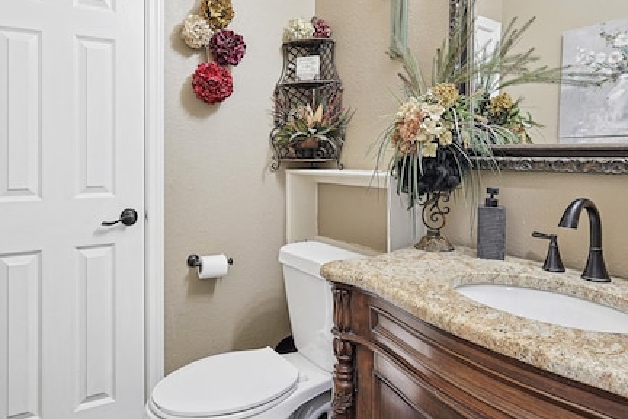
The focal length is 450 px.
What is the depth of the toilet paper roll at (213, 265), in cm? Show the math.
Endpoints: (196, 270), (229, 270)
True size ≈ 13.8 cm
Apparent size = 229 - 196 = 33 px
Depth = focal length * true size / apparent size = 450 * 13.8 / 33 = 188.2 cm
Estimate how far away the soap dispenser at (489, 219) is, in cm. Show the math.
Endpoints: (492, 187), (491, 259)
True size ≈ 20.5 cm
Apparent size = sqrt((492 - 491)^2 + (259 - 187)^2) = 72 px
Depth = focal length * true size / apparent size = 450 * 20.5 / 72 = 128.1 cm
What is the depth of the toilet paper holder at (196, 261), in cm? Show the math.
Endpoints: (186, 260), (233, 260)
True size ≈ 20.3 cm
Apparent size = 233 - 186 = 47 px
Depth = focal length * true size / apparent size = 450 * 20.3 / 47 = 194.4 cm
